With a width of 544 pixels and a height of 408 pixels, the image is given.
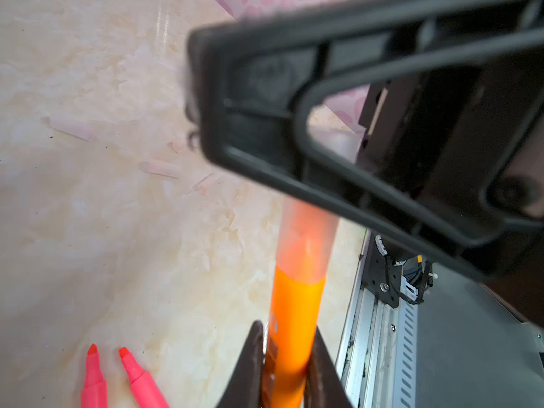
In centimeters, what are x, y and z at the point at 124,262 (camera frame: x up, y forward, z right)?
(-5.3, 22.8, -14.2)

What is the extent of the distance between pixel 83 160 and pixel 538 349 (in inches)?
36.37

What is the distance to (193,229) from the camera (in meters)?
0.274

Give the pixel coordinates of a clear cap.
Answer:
(305,240)

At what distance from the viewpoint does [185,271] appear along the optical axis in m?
0.249

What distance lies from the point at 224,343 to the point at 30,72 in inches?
14.12

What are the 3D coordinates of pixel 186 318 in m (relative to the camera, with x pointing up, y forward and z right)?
(-0.106, 0.229, -0.083)

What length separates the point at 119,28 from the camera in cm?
37.1

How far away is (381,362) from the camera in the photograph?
30.3 centimetres

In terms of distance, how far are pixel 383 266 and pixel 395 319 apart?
0.077 m

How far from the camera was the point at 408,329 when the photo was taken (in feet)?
1.147

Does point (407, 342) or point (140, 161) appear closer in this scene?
point (140, 161)

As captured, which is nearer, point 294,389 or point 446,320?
point 294,389

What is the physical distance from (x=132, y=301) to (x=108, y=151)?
6.38 inches

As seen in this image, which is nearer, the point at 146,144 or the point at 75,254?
the point at 75,254

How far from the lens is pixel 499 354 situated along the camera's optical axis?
1.399 ft

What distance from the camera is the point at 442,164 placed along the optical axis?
0.058 m

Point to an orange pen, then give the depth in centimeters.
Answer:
[295, 325], 6.5 centimeters

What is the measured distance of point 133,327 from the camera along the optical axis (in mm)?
208
